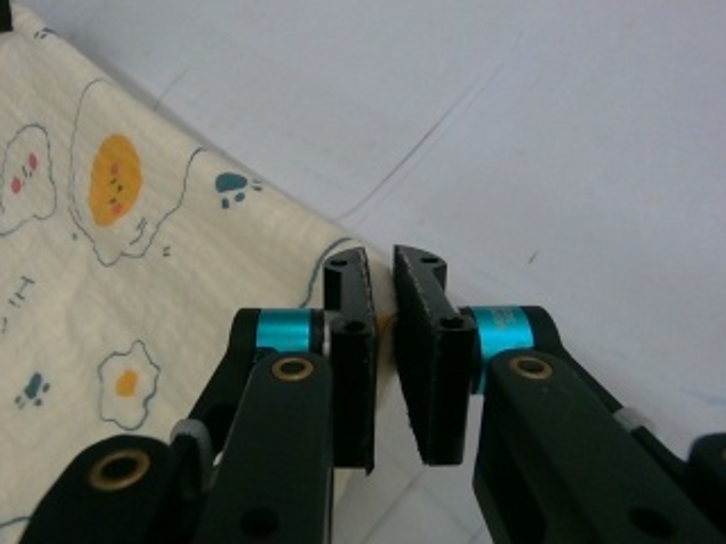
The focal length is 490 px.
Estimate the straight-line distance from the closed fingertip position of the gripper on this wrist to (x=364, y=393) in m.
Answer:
0.04

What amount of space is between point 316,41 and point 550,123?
4.62 inches

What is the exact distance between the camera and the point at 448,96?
19.2 centimetres

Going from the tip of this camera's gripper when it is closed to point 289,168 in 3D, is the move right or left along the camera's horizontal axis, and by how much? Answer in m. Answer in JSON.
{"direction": "left", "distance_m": 0.031}

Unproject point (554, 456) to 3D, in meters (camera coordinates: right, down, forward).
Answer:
(0.021, 0.020, 0.055)

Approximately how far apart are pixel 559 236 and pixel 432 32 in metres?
0.11

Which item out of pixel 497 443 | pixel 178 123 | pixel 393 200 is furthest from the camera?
pixel 178 123

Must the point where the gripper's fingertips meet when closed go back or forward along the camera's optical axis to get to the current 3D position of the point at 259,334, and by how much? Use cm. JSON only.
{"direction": "back", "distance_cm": 2.7}

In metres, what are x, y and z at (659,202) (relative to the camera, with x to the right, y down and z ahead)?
(0.086, -0.020, 0.150)

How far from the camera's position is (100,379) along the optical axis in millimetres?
185

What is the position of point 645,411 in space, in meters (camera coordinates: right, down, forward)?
(0.070, 0.035, 0.127)

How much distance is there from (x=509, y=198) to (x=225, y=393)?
12.1cm

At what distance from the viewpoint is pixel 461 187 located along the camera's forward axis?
0.562ft

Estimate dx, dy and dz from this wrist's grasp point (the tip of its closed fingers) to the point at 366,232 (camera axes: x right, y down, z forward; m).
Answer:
(0.000, -0.022, 0.061)

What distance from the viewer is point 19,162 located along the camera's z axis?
9.59 inches

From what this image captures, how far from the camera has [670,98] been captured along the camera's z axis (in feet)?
0.54

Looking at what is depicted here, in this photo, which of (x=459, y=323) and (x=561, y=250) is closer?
(x=459, y=323)

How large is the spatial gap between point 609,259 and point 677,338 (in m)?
0.03

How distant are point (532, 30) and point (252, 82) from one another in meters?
0.12

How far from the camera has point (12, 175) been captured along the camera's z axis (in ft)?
0.80

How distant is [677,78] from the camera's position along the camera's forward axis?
16.8 centimetres

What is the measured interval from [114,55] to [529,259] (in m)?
0.26

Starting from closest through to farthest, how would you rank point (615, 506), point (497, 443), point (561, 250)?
point (615, 506) < point (497, 443) < point (561, 250)

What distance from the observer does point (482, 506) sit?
0.08 metres

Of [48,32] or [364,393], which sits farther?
[48,32]

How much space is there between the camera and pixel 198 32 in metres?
0.26

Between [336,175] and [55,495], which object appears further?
[336,175]
